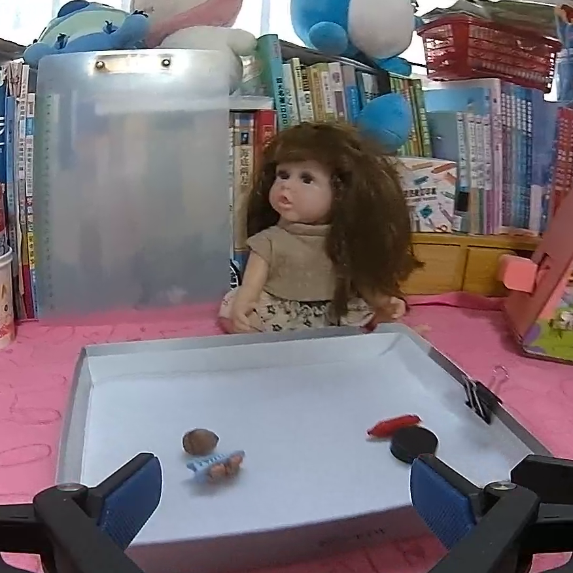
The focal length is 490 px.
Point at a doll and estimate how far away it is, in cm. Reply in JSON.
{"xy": [329, 221], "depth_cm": 48.3}
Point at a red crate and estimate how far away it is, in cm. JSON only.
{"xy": [464, 47], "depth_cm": 57.4}
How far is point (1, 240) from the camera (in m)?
0.42
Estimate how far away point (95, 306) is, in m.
0.53
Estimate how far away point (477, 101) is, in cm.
59.1
